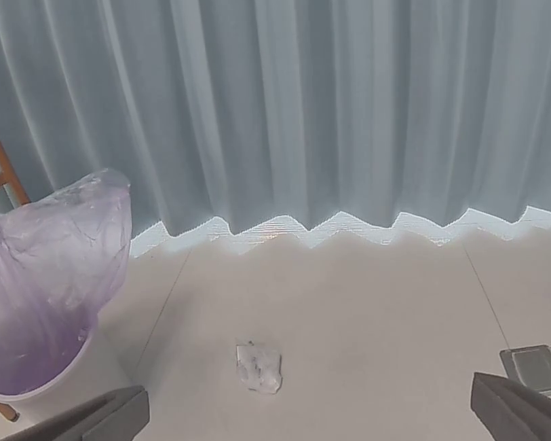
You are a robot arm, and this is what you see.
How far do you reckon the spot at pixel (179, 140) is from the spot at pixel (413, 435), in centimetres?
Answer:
Close to 90.6cm.
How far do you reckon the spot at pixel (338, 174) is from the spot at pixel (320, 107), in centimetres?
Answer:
Close to 21.1cm.
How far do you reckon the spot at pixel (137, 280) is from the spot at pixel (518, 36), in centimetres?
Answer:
Close to 121.9cm.
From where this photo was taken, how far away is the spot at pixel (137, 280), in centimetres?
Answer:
99.4cm or so.
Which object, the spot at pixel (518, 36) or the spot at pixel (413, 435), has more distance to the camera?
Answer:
The spot at pixel (518, 36) is the farther one.
